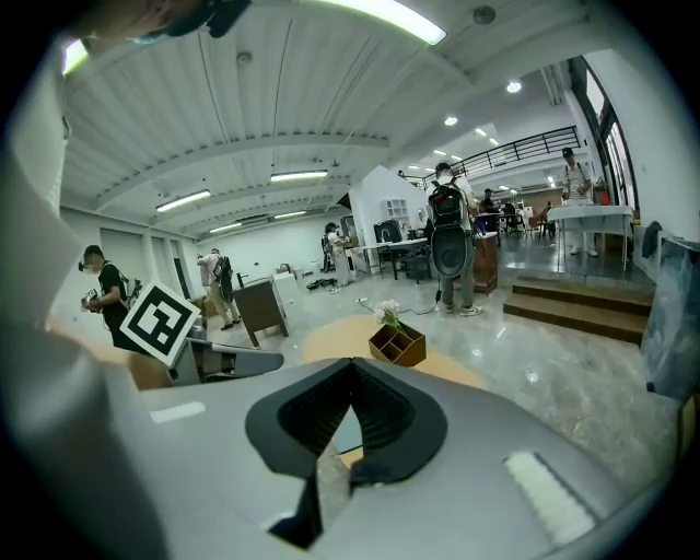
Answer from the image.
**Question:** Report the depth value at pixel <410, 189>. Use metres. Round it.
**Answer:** It's roughly 4.91 m from the lens.

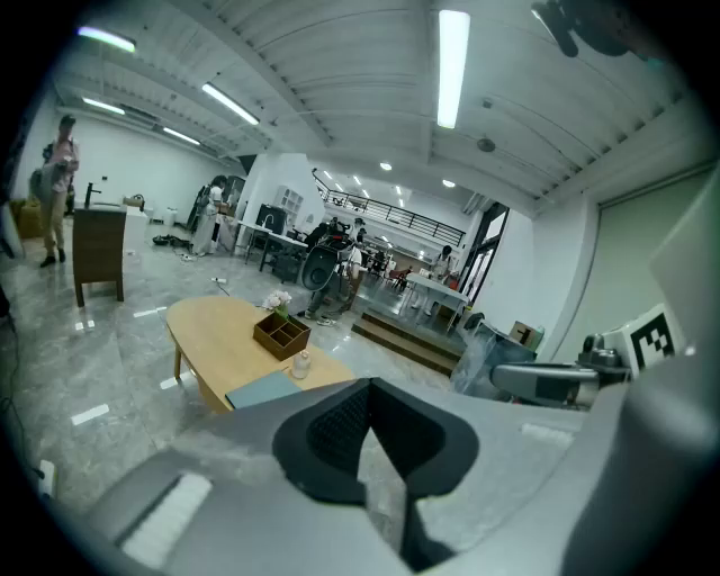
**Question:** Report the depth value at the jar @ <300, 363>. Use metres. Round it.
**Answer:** It's roughly 0.55 m from the lens.

